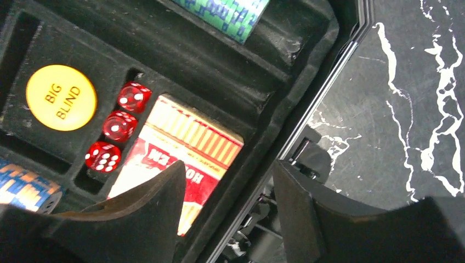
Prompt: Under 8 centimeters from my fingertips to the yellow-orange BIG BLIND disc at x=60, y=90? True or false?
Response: false

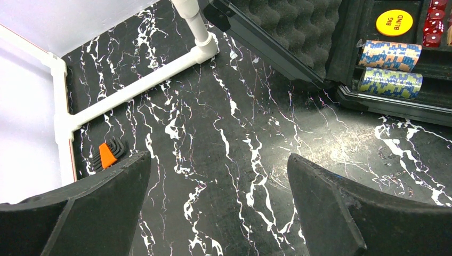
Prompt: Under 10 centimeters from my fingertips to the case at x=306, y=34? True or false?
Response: false

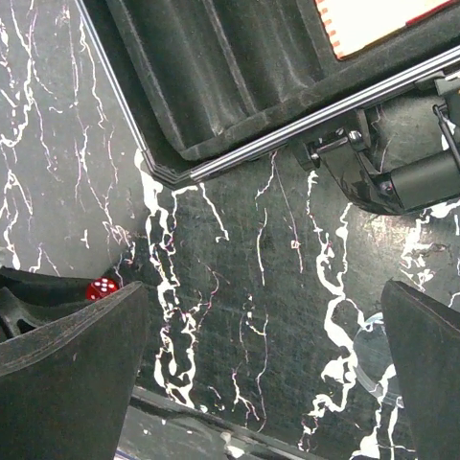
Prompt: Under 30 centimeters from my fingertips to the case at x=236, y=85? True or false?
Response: true

